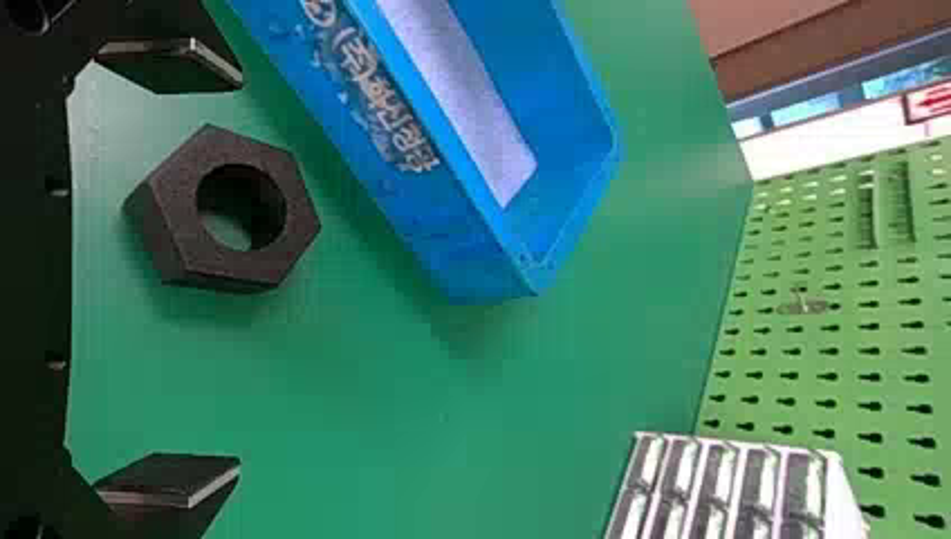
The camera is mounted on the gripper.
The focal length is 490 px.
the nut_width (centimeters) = 9.1
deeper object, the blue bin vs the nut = blue bin
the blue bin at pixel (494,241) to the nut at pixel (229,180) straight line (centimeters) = 18.0
